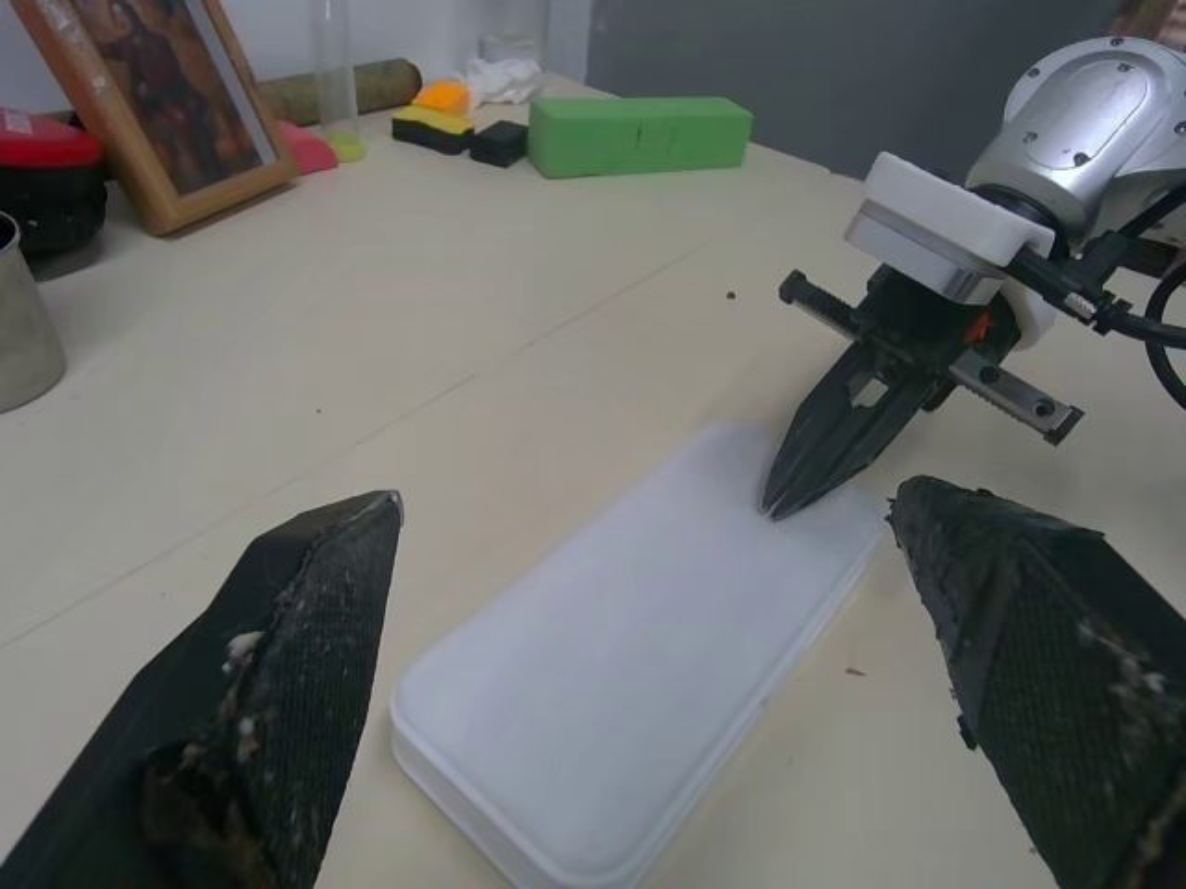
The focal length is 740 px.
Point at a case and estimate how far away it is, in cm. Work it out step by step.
Position in the image: (649, 649)
Edges: (533, 571), (748, 732)
Span in pixels = sqrt((748 - 533)**2 + (732 - 571)**2) = 269 px
True span ~ 9.4 cm
Distance = focal length * true span / span in pixels = 740 * 9.4 / 269 = 25.9 cm
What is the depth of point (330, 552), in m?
0.078
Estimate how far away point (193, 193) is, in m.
0.504
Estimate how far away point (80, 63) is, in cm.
43.8
